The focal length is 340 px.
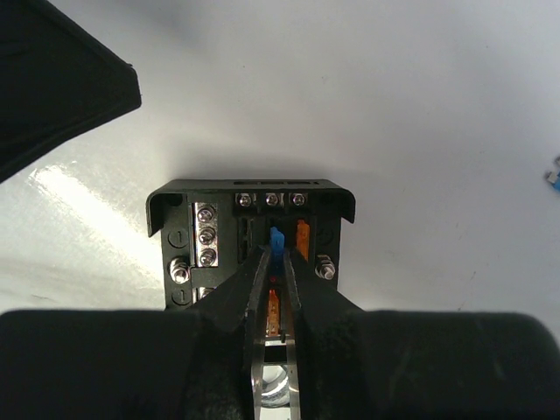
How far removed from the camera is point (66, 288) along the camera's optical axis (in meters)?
0.17

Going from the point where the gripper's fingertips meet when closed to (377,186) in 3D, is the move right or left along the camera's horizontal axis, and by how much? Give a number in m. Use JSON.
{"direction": "right", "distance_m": 0.055}

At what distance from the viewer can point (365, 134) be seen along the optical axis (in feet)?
0.57

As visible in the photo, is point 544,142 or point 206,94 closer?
point 206,94

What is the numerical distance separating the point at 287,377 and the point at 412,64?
179mm

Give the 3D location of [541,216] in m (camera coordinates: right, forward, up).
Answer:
(0.148, 0.194, -0.002)

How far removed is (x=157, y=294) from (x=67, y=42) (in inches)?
5.08

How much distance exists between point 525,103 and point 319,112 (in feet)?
0.36

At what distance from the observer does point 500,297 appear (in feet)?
0.67

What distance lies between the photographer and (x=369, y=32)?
0.16 metres

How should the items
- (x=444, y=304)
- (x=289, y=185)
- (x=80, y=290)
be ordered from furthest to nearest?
1. (x=444, y=304)
2. (x=80, y=290)
3. (x=289, y=185)

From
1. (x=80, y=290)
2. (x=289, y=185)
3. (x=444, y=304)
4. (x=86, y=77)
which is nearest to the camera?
(x=86, y=77)

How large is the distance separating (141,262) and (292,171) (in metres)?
0.09

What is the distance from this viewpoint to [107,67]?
95mm

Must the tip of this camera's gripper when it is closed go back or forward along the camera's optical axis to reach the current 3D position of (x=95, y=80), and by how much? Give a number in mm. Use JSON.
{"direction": "back", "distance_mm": 56}

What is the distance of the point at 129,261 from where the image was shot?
0.17 m

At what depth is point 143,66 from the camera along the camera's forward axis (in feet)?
0.51

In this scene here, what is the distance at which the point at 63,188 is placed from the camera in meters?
0.16

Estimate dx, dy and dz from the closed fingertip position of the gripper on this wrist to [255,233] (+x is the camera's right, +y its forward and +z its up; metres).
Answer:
(-0.006, 0.001, 0.009)

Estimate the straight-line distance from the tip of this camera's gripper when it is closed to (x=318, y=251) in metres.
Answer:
0.03

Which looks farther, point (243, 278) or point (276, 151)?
point (276, 151)

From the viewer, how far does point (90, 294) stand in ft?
0.58

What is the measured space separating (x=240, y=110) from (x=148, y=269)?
93 mm

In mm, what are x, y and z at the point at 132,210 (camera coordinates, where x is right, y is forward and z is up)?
(-74, 169, 1)

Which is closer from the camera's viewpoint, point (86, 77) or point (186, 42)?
point (86, 77)

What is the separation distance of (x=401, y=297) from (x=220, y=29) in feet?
0.55

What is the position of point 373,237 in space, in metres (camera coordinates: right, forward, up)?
(0.049, 0.186, -0.014)
